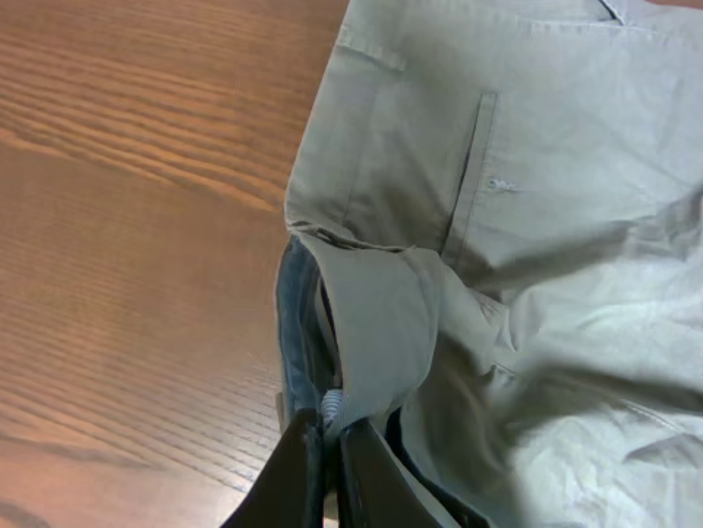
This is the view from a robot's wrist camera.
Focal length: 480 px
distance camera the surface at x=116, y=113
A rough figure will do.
Approximately 34 cm.

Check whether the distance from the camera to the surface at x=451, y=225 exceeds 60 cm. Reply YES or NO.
NO.

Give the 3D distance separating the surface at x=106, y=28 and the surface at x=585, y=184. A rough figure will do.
Approximately 36 cm.

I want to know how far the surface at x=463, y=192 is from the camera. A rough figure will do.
Approximately 33 cm.

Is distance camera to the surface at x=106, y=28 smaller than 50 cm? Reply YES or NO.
YES.

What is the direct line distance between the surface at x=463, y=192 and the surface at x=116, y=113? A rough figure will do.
Approximately 25 cm.

